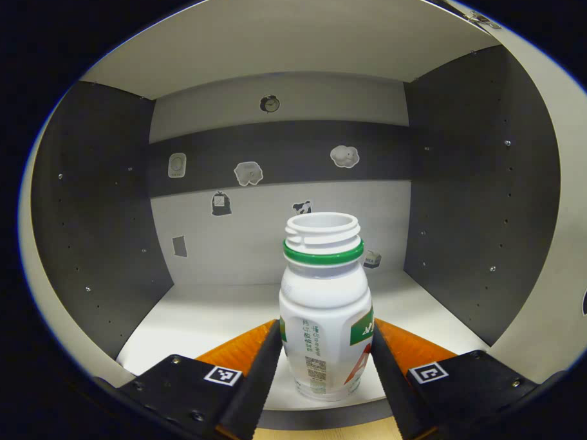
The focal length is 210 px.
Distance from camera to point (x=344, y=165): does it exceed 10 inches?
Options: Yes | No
Yes
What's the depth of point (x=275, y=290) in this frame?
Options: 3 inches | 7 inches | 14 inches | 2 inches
14 inches
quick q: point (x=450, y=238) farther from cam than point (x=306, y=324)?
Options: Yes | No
Yes
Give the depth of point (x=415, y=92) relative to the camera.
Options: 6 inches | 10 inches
10 inches
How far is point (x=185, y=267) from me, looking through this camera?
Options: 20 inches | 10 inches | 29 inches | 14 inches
14 inches
